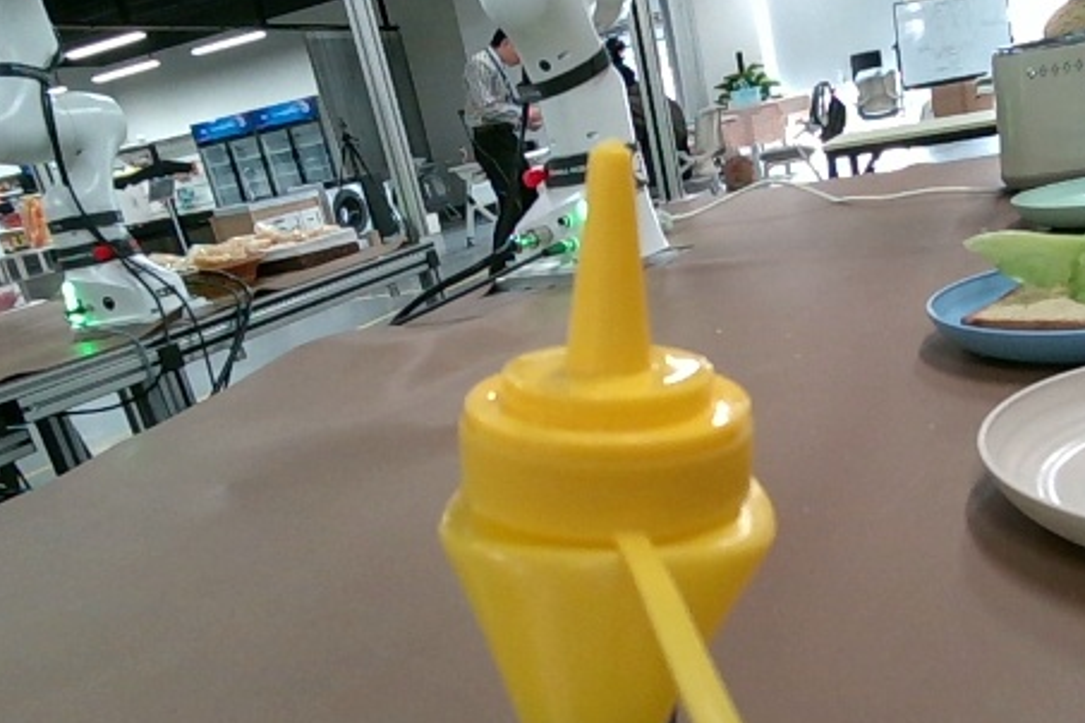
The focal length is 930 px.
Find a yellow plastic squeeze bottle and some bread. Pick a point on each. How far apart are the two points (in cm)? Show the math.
Yellow plastic squeeze bottle: pixel (604, 436), depth ~ 11.3 cm
Bread: pixel (1028, 310), depth ~ 59.3 cm
Offset across the image ~ 23.8 cm
Depth offset = 59.3 - 11.3 = 48.0 cm
Straight-line distance = sqrt(offset across the image**2 + depth offset**2) = sqrt(23.8**2 + 48.0**2) = 53.6 cm
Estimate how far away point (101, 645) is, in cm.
42.6
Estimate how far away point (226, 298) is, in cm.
178.0
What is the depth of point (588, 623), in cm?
10.9
